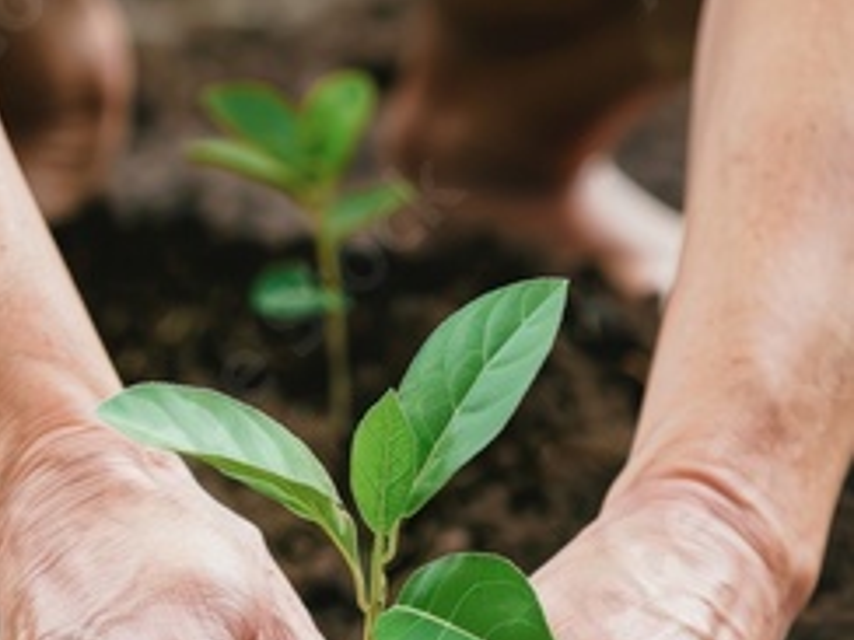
(1) Estimate the camera's range to the small sprout at column 390, row 487. Roughly is fine.
Solution: 901 millimetres
(2) Tell me the distance from the camera to the green leaf at column 236, row 449. Roughly is fine.
Solution: 872 millimetres
(3) What depth would a depth sensor at the camera report for the spot at column 68, row 550? Roughly is fine.
Solution: 928 millimetres
(4) From the camera, how far is the spot at column 736, row 222? Roughly is fine.
Solution: 1001 millimetres
(5) Along the viewing direction, how far away is the spot at column 138, row 508? Roughly is fine.
Solution: 932 millimetres
(6) distance from camera to the spot at column 852, row 302? Roughly is fine.
Solution: 995 millimetres
